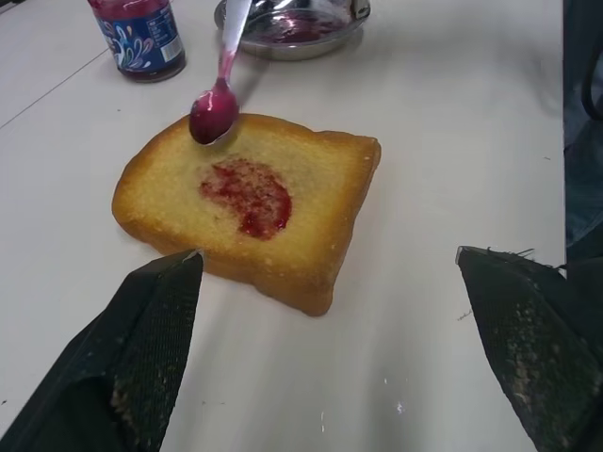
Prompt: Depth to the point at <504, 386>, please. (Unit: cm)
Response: 8.3

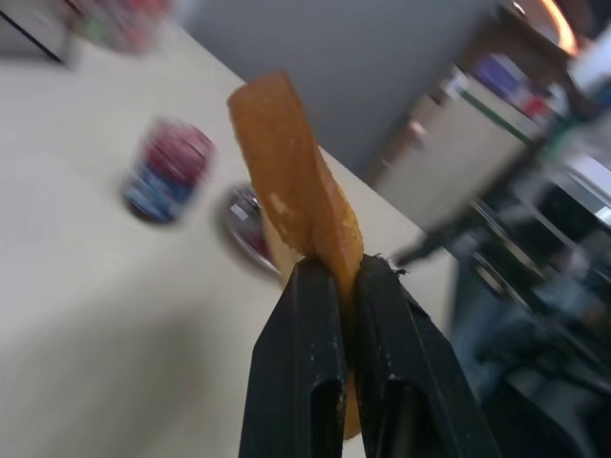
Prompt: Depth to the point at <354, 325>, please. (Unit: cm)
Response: 7.6

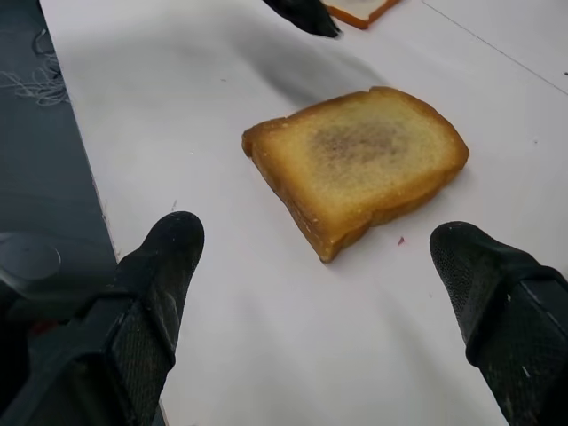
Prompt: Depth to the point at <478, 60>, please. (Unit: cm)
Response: 33.3

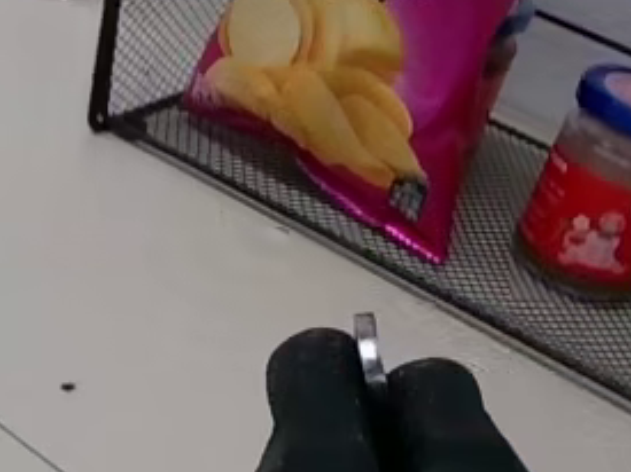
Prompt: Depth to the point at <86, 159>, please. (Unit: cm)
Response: 37.0

